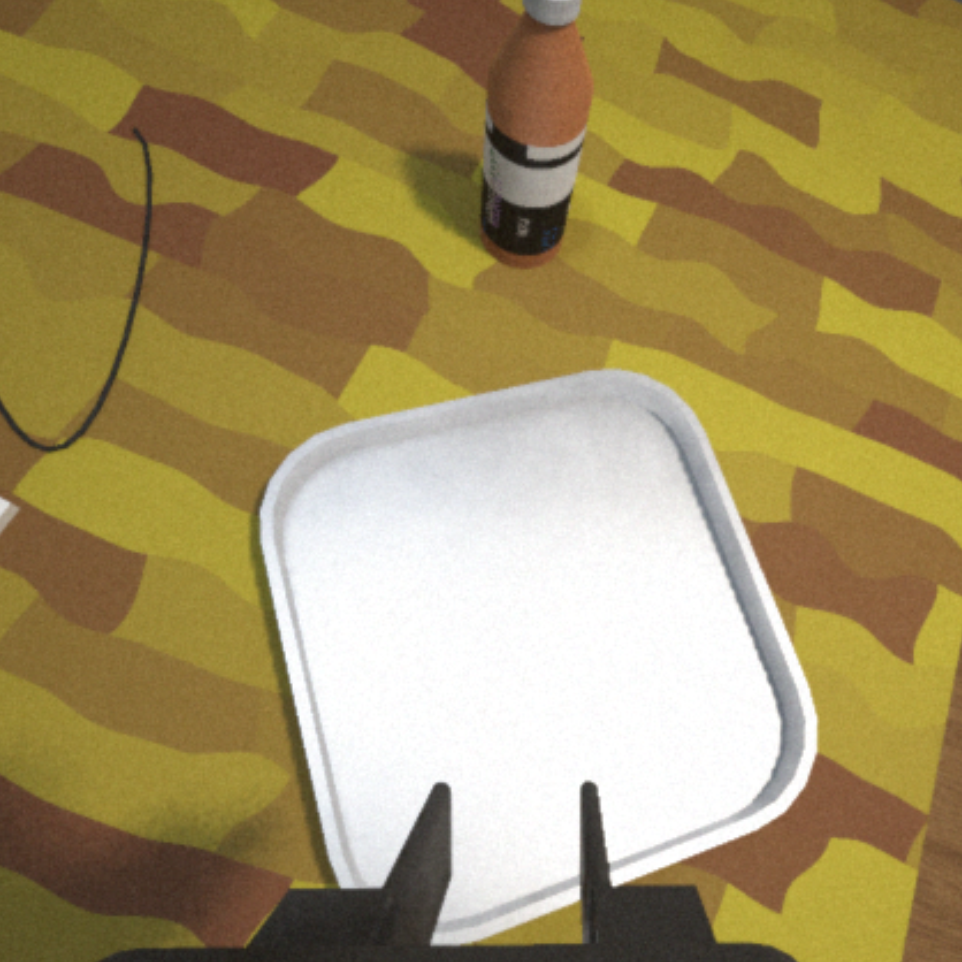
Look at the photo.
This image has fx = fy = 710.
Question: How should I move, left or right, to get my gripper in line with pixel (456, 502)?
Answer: left

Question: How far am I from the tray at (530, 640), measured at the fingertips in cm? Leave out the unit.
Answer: 29.0

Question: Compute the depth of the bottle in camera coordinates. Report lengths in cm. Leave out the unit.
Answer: 39.7

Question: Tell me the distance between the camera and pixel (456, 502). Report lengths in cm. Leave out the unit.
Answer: 45.2

